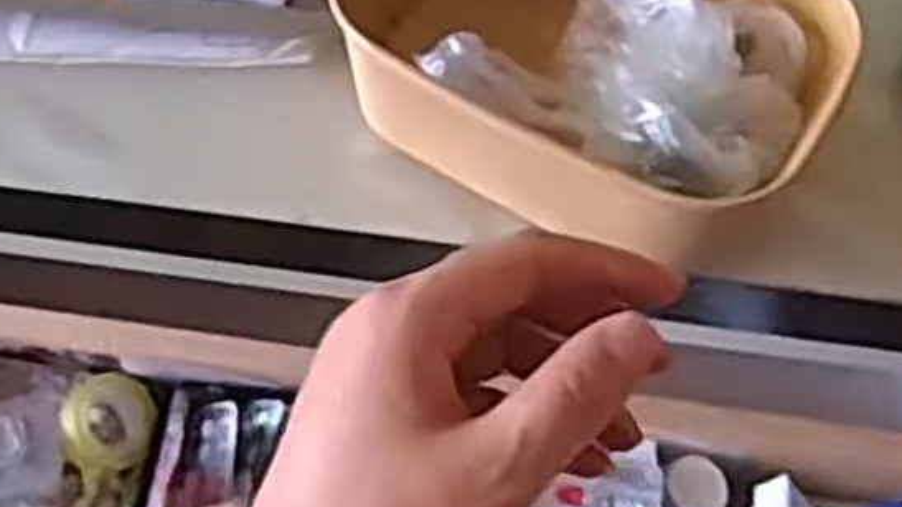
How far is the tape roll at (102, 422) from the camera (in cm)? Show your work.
Edges: (109, 371), (109, 472)
True size ~ 4.9 cm
Apparent size = 472 - 371 = 101 px
Focal length ~ 1260 px
Depth = focal length * true size / apparent size = 1260 * 4.9 / 101 = 61.1 cm
